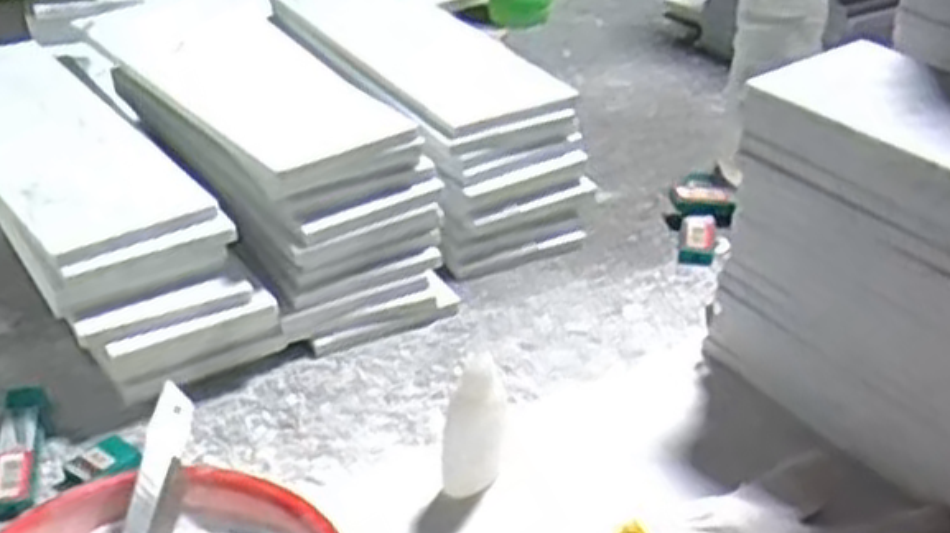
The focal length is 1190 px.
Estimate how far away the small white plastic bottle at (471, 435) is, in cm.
60.4
